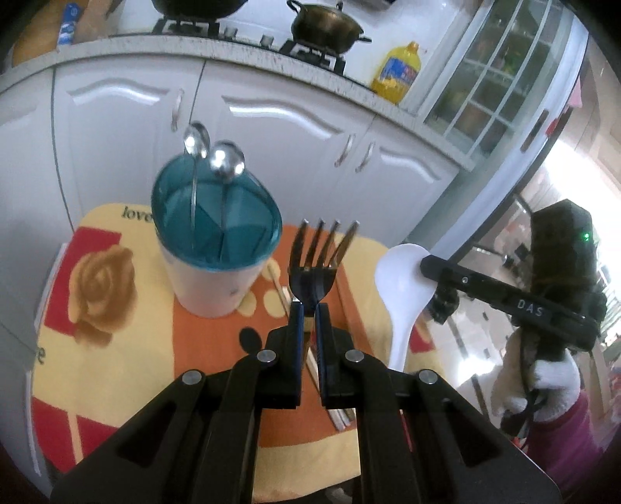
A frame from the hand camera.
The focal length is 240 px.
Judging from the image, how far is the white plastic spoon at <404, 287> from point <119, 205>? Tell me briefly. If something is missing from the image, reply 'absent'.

Around 0.405 m.

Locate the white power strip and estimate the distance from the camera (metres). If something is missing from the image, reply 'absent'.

absent

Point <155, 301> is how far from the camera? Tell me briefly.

Estimated at 0.234 m.

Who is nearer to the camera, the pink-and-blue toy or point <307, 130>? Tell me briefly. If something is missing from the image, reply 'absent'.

absent

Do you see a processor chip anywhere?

No

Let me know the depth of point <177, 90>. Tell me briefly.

Estimated at 0.385 m.

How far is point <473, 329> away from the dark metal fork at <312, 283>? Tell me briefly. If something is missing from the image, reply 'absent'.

About 1.750 m.

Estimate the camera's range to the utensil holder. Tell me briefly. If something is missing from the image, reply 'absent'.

Estimated at 0.212 m.

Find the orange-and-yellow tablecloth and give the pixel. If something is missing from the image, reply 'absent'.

<117, 372>

